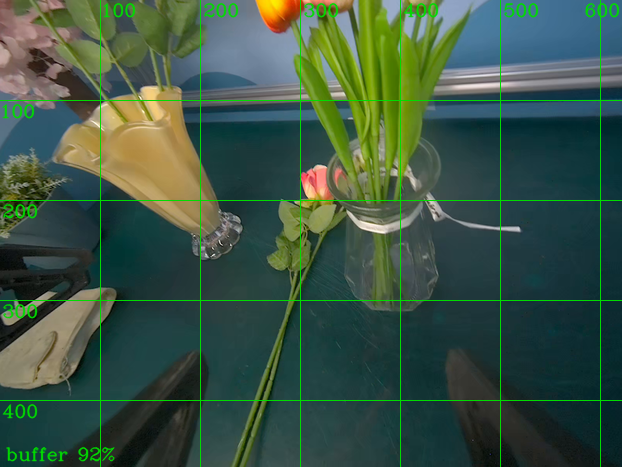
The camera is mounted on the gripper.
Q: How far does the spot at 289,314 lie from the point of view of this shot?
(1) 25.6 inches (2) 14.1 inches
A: 2
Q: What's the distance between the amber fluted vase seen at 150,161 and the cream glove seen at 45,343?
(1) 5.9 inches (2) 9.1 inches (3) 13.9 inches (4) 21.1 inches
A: 3
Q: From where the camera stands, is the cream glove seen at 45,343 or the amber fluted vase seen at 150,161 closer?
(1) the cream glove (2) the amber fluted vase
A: 2
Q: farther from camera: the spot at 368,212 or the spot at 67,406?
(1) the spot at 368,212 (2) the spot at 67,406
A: 2
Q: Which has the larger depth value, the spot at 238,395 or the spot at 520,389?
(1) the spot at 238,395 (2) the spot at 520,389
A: 1
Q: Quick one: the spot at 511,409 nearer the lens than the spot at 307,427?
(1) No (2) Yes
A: 2
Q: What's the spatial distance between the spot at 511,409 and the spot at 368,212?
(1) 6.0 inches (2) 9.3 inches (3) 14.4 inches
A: 1
